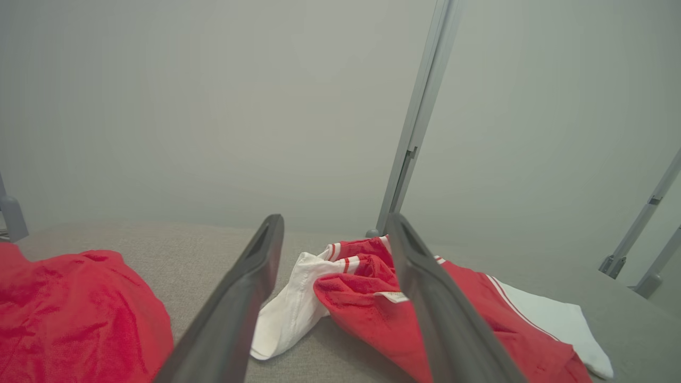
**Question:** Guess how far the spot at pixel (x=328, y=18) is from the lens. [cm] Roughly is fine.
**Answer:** 55

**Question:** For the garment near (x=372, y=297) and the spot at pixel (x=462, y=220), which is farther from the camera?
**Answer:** spot at pixel (x=462, y=220)

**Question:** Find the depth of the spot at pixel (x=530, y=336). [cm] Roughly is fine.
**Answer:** 25

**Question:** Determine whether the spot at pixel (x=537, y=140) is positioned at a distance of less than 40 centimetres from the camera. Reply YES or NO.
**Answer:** NO.

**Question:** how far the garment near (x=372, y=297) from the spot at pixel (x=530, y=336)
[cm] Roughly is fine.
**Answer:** 16

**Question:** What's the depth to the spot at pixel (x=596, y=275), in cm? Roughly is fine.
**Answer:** 51

